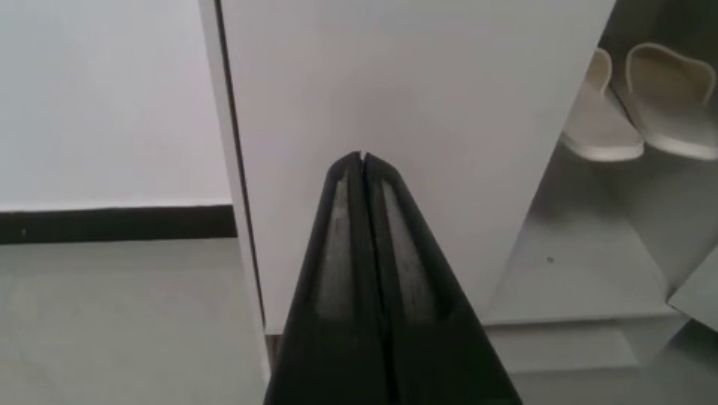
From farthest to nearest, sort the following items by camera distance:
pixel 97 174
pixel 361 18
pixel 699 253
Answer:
pixel 97 174 > pixel 699 253 > pixel 361 18

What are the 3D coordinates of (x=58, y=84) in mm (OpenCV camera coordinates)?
(-430, -169, 660)

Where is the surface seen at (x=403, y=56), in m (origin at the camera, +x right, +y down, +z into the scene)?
(0.032, -0.107, 0.357)

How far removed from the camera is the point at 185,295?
0.81 m

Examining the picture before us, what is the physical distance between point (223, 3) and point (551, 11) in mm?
226

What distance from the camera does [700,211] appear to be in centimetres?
64.0

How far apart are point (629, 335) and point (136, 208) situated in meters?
0.83

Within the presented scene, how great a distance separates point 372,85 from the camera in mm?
372

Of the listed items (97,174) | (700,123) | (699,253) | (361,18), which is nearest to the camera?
(361,18)

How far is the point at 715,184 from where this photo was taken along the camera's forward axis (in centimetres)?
61.8

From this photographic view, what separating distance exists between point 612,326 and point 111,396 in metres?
0.78

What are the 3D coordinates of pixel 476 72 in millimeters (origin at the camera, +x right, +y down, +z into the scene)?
(89, -99, 377)

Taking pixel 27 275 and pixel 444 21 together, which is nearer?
pixel 444 21

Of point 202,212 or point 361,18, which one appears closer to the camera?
point 361,18

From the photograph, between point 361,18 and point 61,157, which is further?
point 61,157

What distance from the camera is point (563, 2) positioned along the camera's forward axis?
345mm

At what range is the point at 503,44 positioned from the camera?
36.2cm

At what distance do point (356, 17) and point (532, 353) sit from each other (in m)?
0.63

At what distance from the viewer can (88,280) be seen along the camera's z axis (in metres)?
0.81

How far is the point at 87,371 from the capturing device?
0.72 meters

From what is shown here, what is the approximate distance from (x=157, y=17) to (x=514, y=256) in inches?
23.25

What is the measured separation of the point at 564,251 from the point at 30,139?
2.717 ft

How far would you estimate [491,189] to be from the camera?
0.47m
